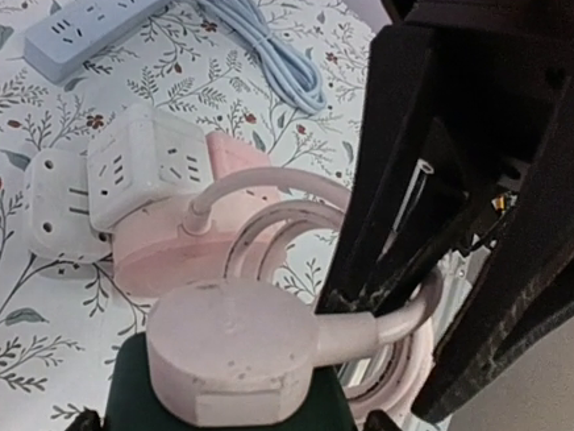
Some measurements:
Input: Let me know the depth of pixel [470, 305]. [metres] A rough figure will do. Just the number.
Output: 0.08
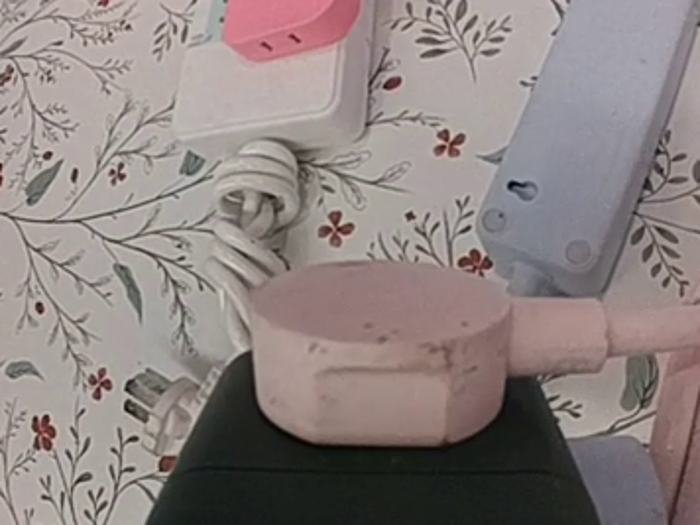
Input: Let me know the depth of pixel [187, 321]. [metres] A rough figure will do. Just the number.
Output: 0.28
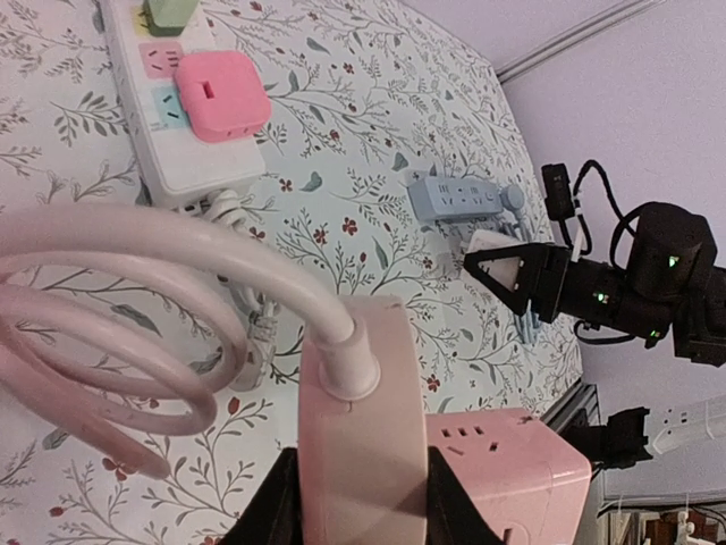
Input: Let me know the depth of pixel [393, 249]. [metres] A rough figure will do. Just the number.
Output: 0.37
